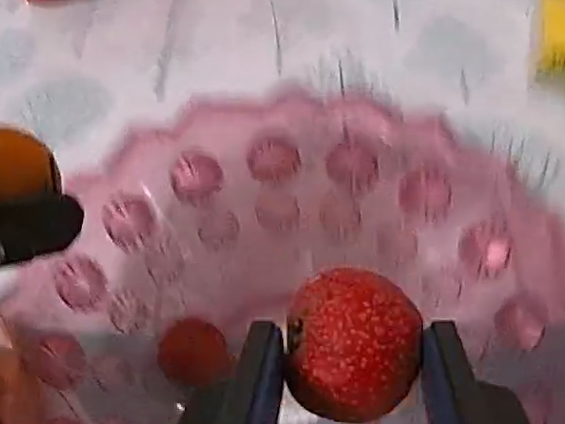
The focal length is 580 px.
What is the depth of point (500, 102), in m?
0.399
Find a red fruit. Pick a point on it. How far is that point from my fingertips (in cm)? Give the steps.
Where the fingertips would meet: pixel (355, 346), depth ≈ 12.9 cm
Red fruit: pixel (351, 328), depth ≈ 11.4 cm
Ahead = object depth − fingertip depth = 11.4 − 12.9 = -1.5 cm
Right of the fingertips ≈ -0.1 cm
Down from the fingertips ≈ -0.8 cm
Total distance = √(ahead² + right² + down²) = √((-1.5)² + (-0.1)² + (-0.8)²) = 1.7 cm
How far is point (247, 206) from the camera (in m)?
0.317
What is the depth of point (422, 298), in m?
0.296
